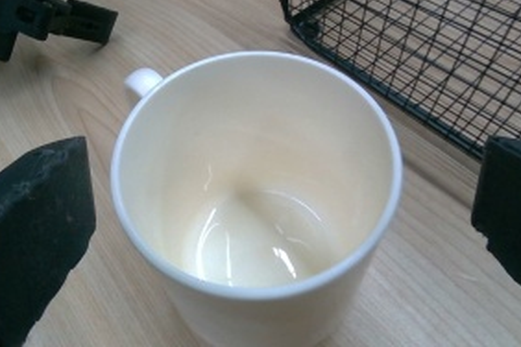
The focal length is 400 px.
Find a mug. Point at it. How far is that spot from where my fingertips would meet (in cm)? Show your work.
Where the fingertips would meet: at (280, 148), depth: about 11.2 cm
Mug: at (255, 163), depth: about 17.9 cm
Forward = object depth - fingertip depth = 17.9 - 11.2 = 6.7 cm
Right of the fingertips: about -0.6 cm
Down from the fingertips: about 1.0 cm
Distance = sqrt(forward^2 + right^2 + down^2) = sqrt(6.7^2 + (-0.6)^2 + 1.0^2) = 6.8 cm
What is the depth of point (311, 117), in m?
0.15
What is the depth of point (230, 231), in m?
0.19
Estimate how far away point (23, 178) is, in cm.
6.8
